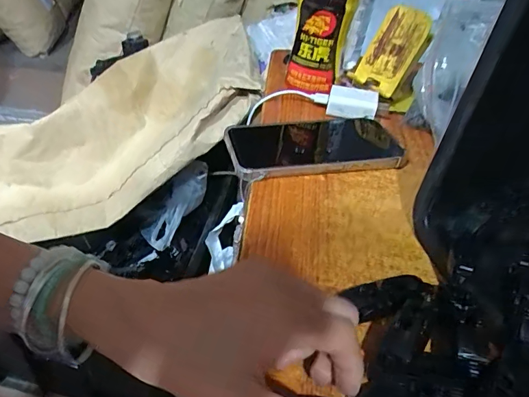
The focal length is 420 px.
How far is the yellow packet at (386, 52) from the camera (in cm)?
47.7
